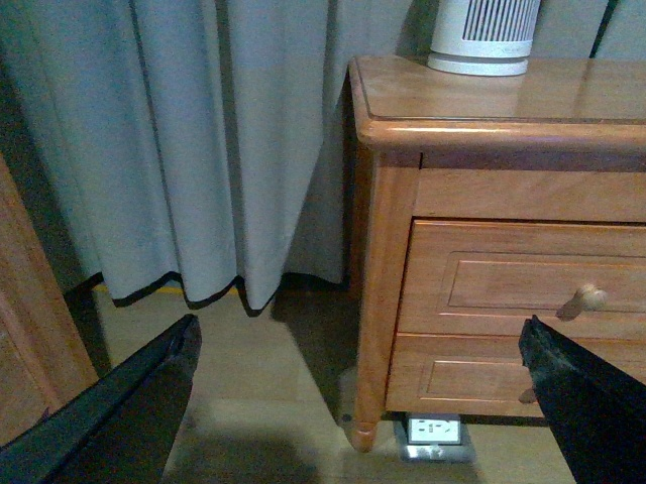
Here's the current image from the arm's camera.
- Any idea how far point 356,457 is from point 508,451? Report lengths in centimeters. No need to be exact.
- 23 centimeters.
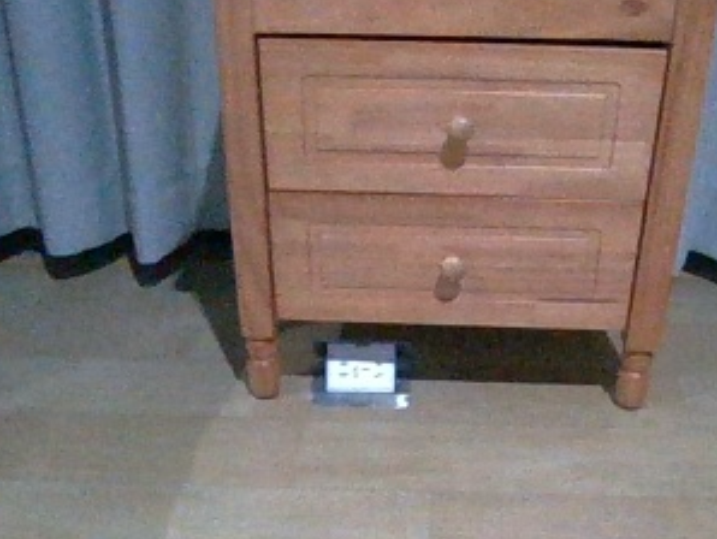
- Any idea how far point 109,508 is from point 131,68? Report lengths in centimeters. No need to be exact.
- 52 centimeters.
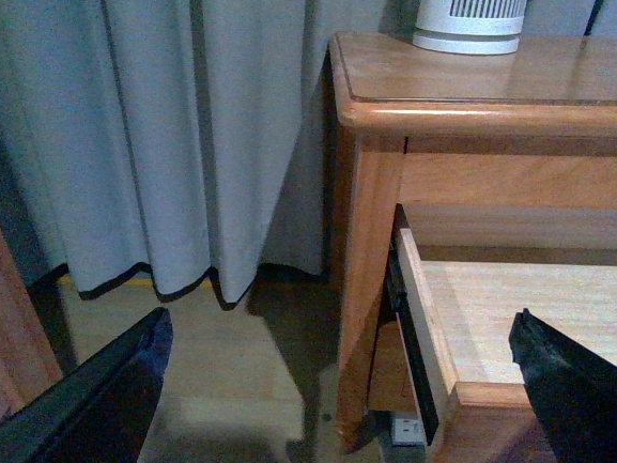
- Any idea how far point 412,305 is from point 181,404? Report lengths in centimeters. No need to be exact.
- 51 centimeters.
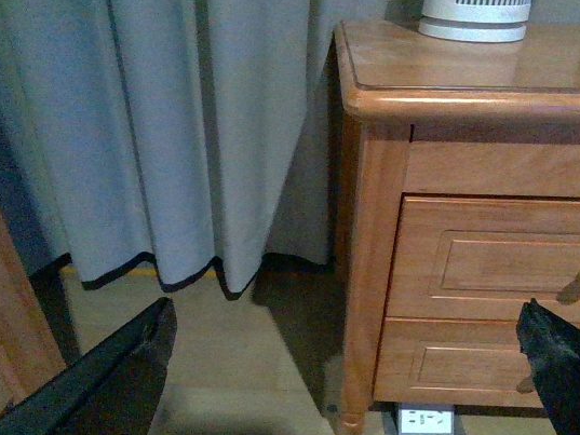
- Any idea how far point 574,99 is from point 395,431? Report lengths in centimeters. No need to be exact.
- 50 centimeters.
